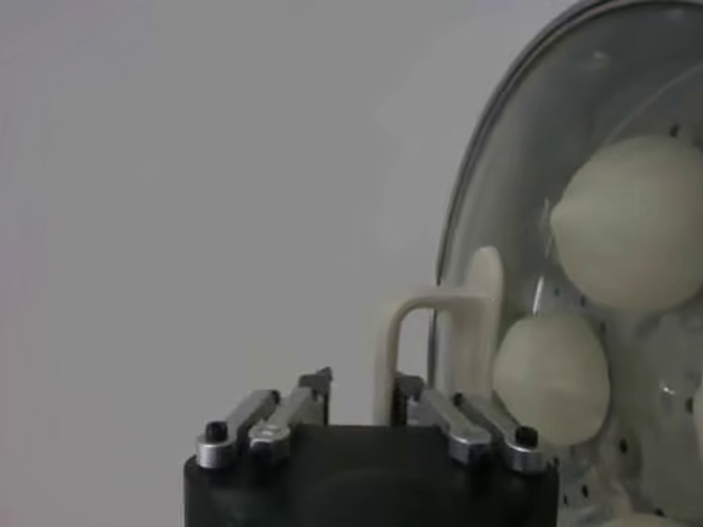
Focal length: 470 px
What's the camera depth reading for point (178,353)?
[A] 305 millimeters
[B] 770 millimeters
[C] 484 millimeters
[C]
What's the camera depth reading for the steamed baozi seen at (637,222)?
[A] 56 millimeters
[B] 31 millimeters
[C] 103 millimeters
[D] 189 millimeters
[D]
What's the camera depth reading for point (264,311)?
[A] 1030 millimeters
[B] 485 millimeters
[B]
What's the camera depth reading for point (60,332)?
[A] 287 millimeters
[B] 476 millimeters
[B]
What's the camera depth reading for point (178,278)?
[A] 866 millimeters
[B] 476 millimeters
[C] 1573 millimeters
[B]
What's the camera depth reading for point (318,325)?
[A] 745 millimeters
[B] 491 millimeters
[C] 323 millimeters
[D] 1132 millimeters
[B]
